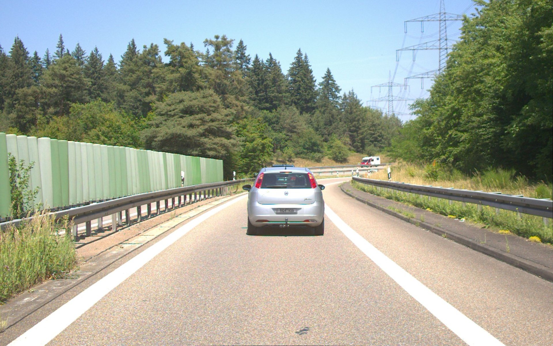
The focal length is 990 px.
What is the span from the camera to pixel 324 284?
1259 cm

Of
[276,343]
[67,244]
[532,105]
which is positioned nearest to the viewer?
[276,343]

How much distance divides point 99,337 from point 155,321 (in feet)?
3.36

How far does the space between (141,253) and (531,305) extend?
25.1 feet

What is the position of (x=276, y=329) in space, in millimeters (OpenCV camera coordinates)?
(18, 1457, 9079)

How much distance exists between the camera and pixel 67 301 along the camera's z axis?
1080cm

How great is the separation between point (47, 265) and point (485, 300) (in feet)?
17.7

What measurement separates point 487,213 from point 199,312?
44.8ft

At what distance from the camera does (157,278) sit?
42.8 ft

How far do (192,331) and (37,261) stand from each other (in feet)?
12.3

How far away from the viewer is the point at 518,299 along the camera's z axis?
11.4m

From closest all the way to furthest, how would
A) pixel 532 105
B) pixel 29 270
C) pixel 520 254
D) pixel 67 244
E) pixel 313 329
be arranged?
pixel 313 329
pixel 29 270
pixel 67 244
pixel 520 254
pixel 532 105

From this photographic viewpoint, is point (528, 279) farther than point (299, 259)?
No

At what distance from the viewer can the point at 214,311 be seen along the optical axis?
10.1 metres

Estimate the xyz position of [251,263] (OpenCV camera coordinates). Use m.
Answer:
(-0.35, 1.43, 15.24)

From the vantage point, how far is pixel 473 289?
12.3 meters

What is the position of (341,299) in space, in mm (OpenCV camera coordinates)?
(757, 1453, 11151)

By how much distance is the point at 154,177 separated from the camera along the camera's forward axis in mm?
27364

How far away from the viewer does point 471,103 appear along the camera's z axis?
5980cm

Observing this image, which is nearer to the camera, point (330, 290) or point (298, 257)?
point (330, 290)

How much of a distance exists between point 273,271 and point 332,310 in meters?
3.73

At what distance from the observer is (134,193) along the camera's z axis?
79.1 feet
